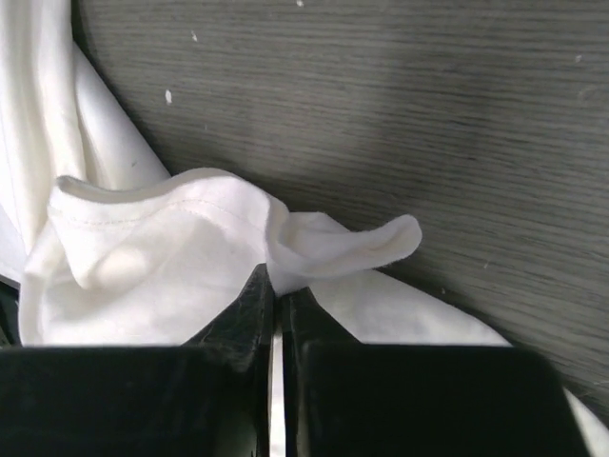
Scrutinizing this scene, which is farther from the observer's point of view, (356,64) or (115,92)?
(115,92)

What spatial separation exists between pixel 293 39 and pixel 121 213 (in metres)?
0.10

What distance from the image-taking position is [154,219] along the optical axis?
0.17m

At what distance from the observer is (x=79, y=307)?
0.18 m

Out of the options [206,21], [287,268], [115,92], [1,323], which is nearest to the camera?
[287,268]

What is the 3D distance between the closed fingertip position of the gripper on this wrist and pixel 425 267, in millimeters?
54

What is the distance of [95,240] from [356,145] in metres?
0.12

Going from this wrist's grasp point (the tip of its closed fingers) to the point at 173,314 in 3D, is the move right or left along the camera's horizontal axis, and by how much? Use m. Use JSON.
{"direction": "left", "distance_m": 0.045}

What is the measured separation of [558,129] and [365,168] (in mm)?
57

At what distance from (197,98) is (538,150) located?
0.397 feet

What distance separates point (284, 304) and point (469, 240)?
0.07 metres

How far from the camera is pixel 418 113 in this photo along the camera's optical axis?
0.420 ft

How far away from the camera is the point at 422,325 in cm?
15.0

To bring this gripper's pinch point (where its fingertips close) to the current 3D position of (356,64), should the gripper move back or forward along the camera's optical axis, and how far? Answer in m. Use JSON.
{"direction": "back", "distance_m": 0.020}

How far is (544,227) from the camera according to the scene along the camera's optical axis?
0.13m

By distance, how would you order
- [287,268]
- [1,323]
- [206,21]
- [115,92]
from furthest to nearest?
[1,323], [115,92], [206,21], [287,268]

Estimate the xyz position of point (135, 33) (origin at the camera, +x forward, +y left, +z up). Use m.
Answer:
(0.161, 0.067, 0.078)

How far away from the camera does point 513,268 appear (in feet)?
0.45

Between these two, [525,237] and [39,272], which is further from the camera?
[39,272]

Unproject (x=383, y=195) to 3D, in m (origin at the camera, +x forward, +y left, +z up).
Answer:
(0.147, -0.028, 0.012)

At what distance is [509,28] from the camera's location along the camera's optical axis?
0.353 ft

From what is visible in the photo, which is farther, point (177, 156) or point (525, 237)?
point (177, 156)

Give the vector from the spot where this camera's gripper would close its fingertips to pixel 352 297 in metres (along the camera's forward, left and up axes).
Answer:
(0.006, -0.027, -0.008)

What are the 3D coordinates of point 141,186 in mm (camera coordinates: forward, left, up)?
(184, 74, 19)

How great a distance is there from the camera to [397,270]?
159 mm

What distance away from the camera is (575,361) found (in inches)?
5.68

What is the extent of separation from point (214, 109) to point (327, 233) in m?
0.07
